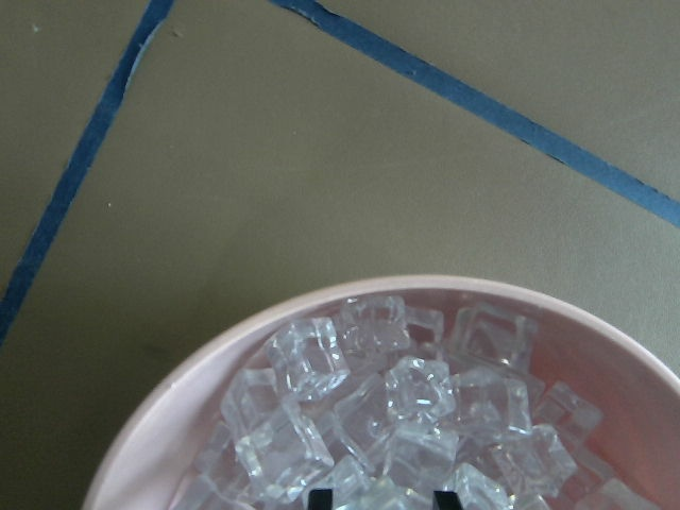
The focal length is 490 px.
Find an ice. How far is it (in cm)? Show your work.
Location: (305, 355)
Opposite edges: (293, 322), (320, 397)
Size in the image = √((320 − 293)² + (397 − 322)²) = 80 px
Physical size ≈ 3.0 cm
Distance from the camera = focal length × physical size ÷ size in the image = 490 × 3.0 ÷ 80 = 18.4 cm
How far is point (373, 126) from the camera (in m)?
0.226
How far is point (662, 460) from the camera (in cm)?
16.3
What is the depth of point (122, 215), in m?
0.229
